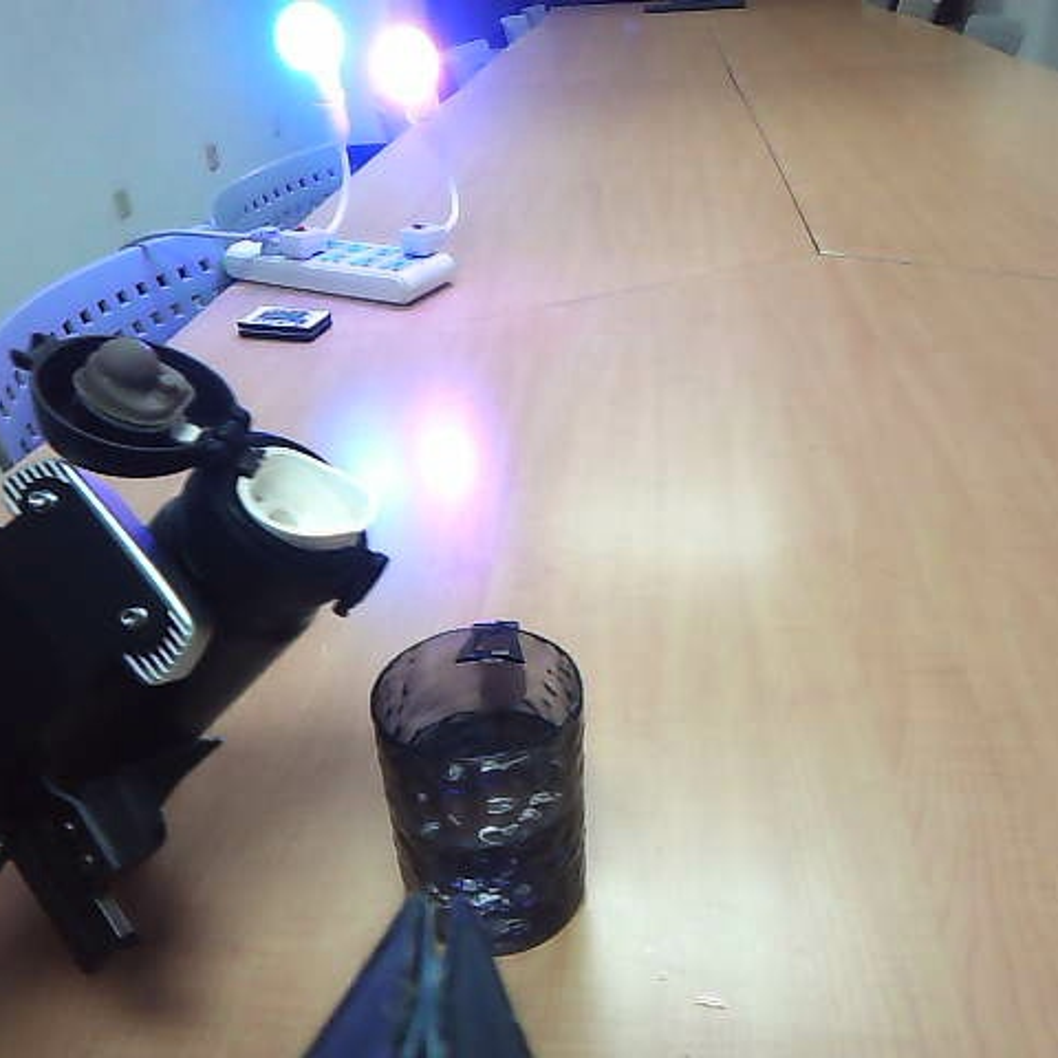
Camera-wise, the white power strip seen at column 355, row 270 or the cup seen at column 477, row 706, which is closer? I'd say the cup.
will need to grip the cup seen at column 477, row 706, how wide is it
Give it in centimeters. About 6.9 centimeters across.
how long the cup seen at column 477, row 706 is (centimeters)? Roughly 12.0 centimeters at its longest.
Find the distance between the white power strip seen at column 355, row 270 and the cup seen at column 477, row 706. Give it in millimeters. Just about 822 millimeters.
